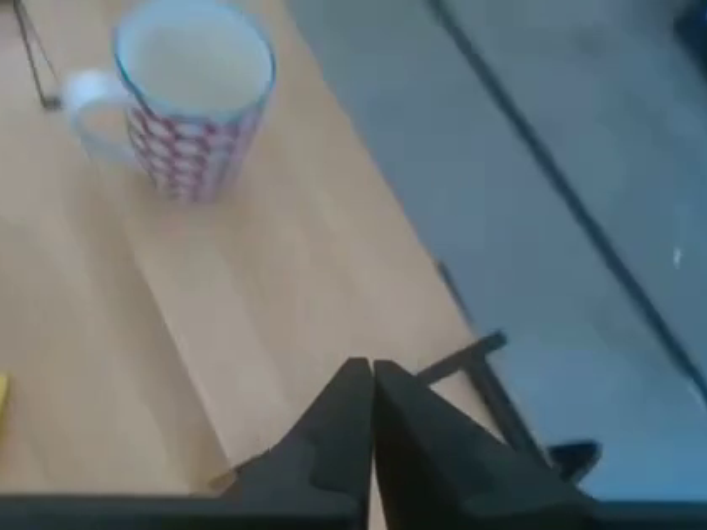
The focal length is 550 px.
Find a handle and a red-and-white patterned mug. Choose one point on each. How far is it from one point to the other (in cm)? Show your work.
Handle: at (93, 91), depth ~ 28.1 cm
Red-and-white patterned mug: at (191, 84), depth ~ 29.4 cm
Offset across the image ~ 4.8 cm
Depth offset = 29.4 - 28.1 = 1.3 cm
Total distance = sqrt(offset across the image**2 + depth offset**2) = sqrt(4.8**2 + 1.3**2) = 5.0 cm
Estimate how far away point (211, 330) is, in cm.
35.2
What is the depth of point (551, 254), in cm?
169.0
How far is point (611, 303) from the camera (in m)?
1.689
